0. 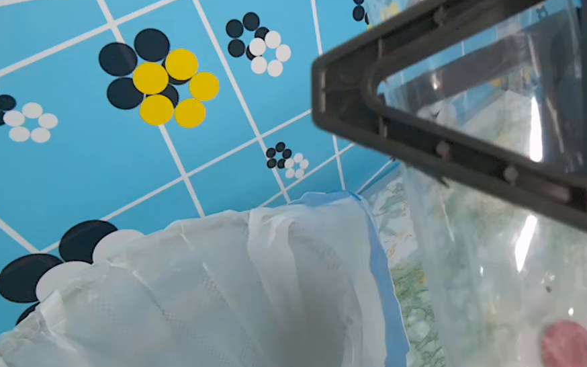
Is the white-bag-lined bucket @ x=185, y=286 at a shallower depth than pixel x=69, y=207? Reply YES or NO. YES
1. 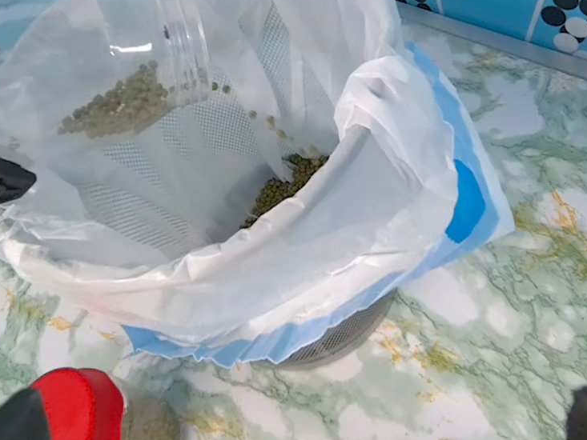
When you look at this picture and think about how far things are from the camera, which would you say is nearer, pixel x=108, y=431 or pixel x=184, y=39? Pixel x=184, y=39
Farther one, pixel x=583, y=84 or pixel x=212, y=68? Pixel x=583, y=84
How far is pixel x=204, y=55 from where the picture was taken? 37 cm
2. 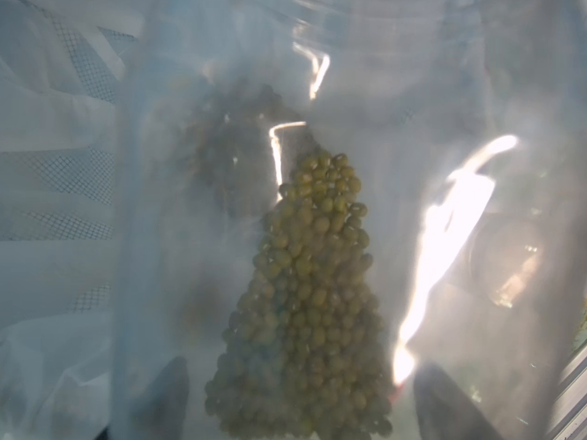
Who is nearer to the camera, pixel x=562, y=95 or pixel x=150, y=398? Pixel x=150, y=398
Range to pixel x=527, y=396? 39 cm
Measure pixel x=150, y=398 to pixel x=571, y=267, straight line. 49 cm
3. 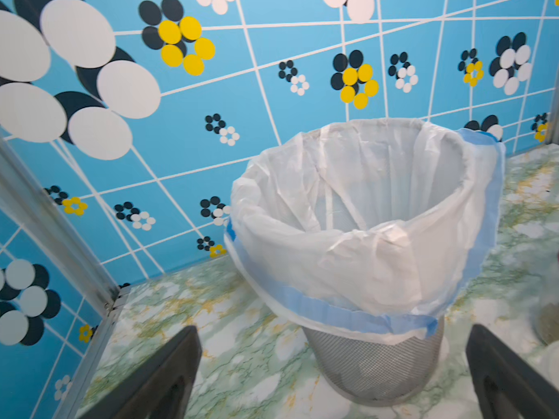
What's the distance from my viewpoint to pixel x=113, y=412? 7 cm
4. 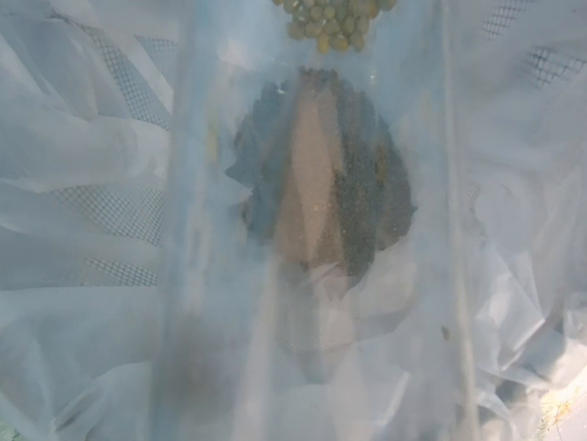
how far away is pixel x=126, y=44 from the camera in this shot 22 cm
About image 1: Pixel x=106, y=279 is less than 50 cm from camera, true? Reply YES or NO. YES
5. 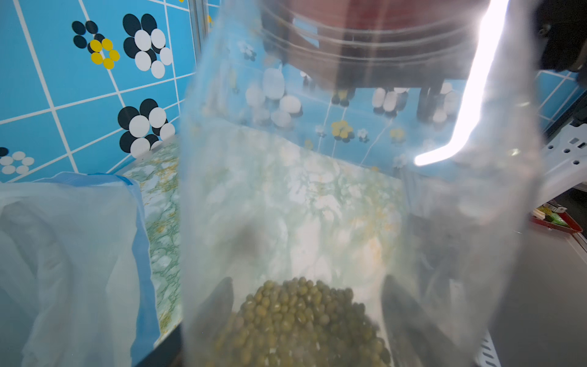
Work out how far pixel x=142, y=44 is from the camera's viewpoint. 49 cm
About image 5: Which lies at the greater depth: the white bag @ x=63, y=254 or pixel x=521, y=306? Pixel x=521, y=306
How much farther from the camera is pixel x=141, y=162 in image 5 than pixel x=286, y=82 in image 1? 13 cm
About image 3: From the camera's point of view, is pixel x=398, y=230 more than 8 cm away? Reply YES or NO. YES
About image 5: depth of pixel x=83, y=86 41 cm
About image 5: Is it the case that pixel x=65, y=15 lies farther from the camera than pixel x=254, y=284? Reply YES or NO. YES
